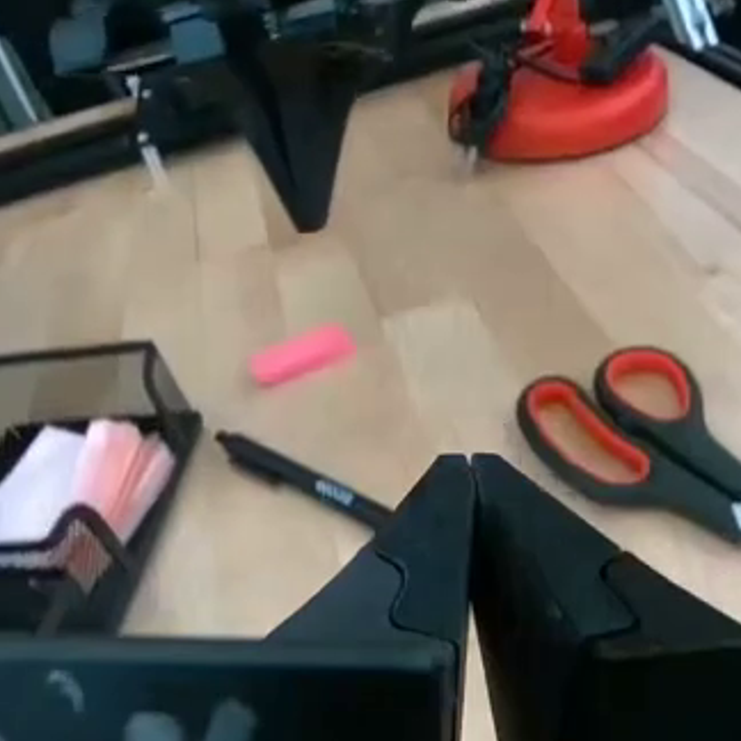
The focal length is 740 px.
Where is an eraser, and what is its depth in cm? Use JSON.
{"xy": [314, 351], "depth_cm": 36.4}
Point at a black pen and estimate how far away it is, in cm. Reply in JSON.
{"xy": [273, 467], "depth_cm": 30.6}
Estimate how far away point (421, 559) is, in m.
0.071
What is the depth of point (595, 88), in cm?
45.9
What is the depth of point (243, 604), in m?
0.268
